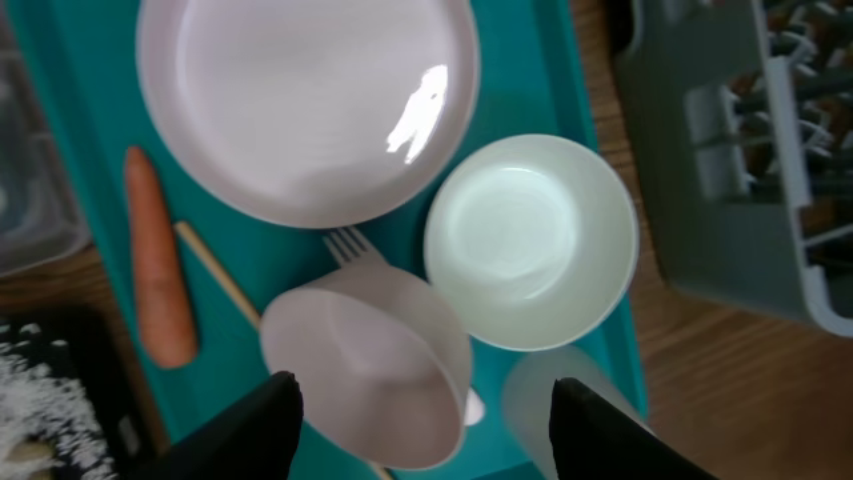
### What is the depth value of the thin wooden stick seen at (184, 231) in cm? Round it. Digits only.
26

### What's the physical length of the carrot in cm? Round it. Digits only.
13

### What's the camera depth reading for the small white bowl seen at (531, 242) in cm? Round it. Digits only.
28

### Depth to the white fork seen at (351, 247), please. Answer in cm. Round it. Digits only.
27

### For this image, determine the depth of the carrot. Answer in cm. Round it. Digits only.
25

